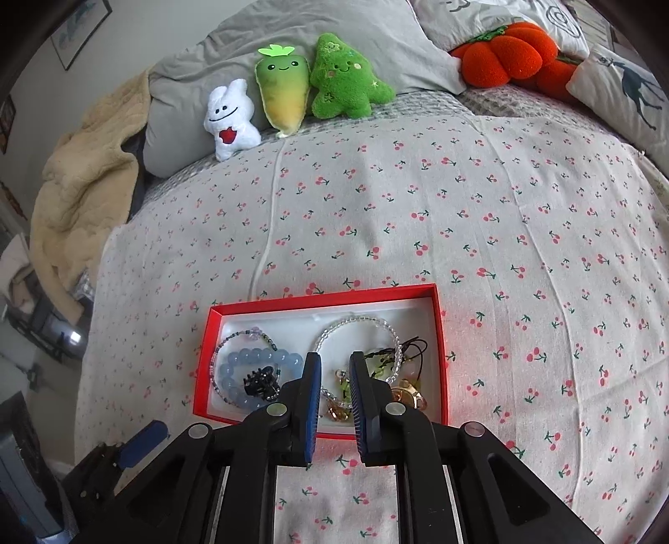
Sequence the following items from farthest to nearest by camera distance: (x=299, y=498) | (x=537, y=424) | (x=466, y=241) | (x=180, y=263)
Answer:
(x=180, y=263) > (x=466, y=241) > (x=299, y=498) > (x=537, y=424)

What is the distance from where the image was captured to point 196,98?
1.418 ft

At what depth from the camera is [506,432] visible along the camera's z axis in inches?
5.31

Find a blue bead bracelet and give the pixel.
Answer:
(259, 362)

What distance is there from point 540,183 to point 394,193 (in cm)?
19.0

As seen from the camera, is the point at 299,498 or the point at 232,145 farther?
the point at 232,145

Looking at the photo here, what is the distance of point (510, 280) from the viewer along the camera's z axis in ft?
0.626

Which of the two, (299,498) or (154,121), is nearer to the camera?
(299,498)

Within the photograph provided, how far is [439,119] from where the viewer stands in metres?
0.291

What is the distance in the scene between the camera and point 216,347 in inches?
7.73

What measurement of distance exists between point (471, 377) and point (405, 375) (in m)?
0.062

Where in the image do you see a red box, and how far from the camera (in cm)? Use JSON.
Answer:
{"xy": [322, 303], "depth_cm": 18.0}

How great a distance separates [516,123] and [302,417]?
458 millimetres

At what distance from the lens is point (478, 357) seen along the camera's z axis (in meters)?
0.172

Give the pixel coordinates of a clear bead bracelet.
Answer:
(356,324)

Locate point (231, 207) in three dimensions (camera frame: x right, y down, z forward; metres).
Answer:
(-0.150, -0.126, 0.336)

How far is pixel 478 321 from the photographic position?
0.183 meters

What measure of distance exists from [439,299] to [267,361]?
14.4cm

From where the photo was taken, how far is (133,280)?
0.402m

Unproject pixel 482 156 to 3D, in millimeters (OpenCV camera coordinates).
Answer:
(181, -171, 249)
